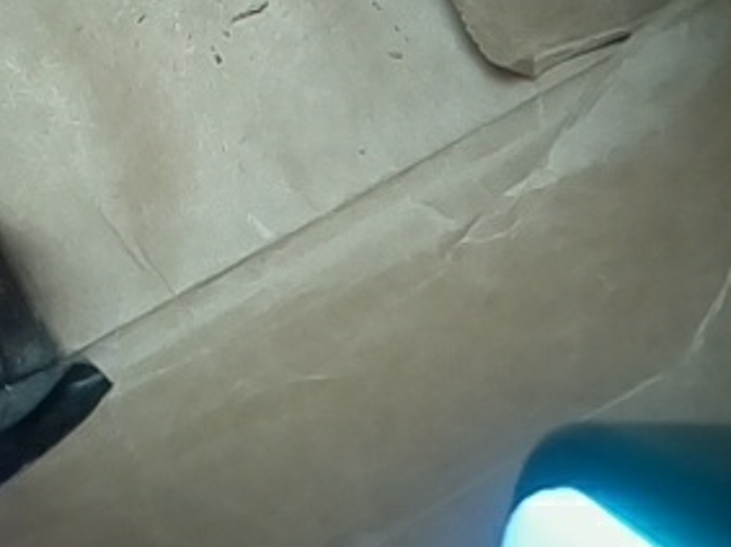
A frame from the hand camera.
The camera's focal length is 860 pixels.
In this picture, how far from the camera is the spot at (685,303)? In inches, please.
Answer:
6.8
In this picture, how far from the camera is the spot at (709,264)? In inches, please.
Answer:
6.8
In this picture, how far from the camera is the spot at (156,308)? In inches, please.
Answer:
6.4
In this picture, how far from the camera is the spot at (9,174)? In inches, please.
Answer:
6.1
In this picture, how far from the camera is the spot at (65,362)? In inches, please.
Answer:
6.2
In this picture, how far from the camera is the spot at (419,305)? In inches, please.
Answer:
6.6
